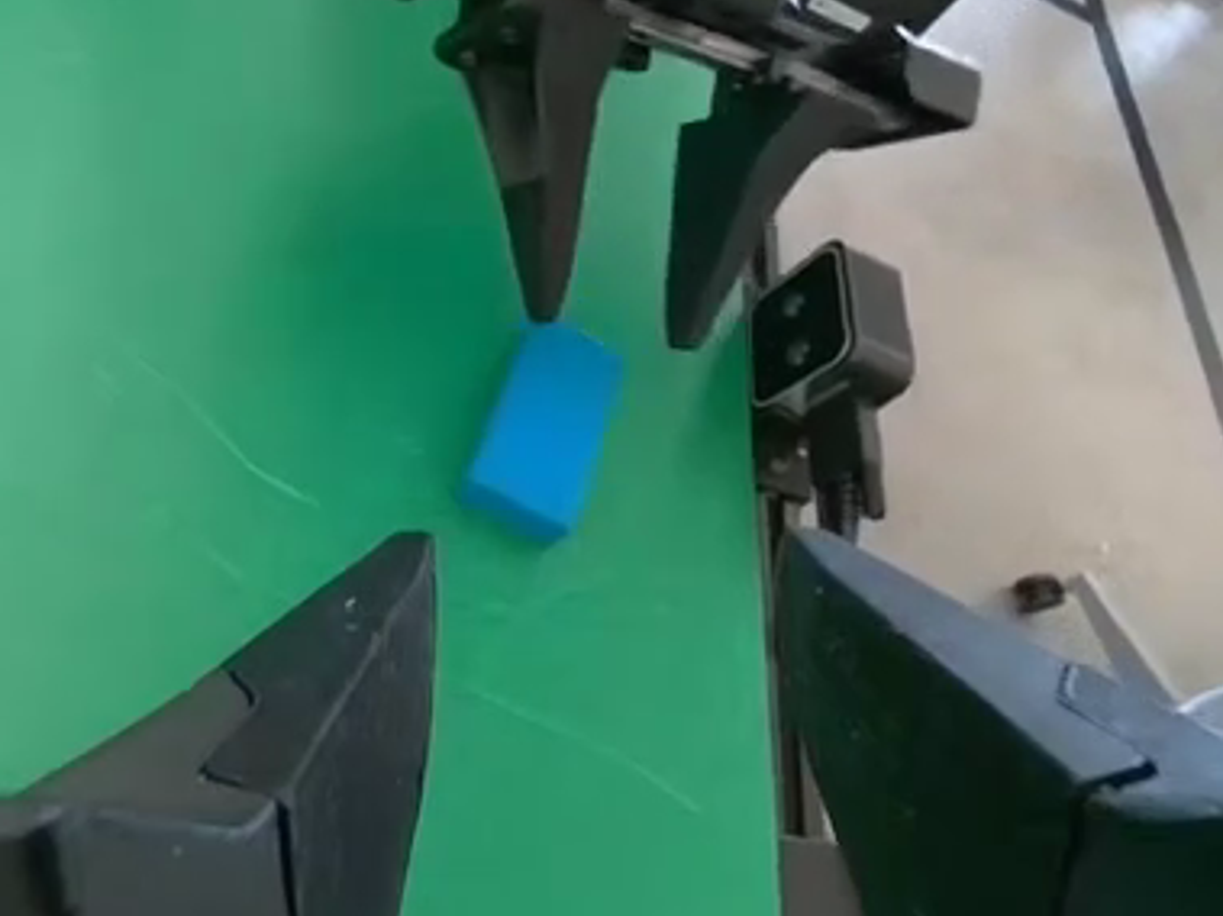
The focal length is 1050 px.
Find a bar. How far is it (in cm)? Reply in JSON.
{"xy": [543, 427], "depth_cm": 27.8}
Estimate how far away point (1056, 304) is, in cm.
183.2
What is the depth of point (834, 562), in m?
0.094
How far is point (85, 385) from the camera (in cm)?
24.9
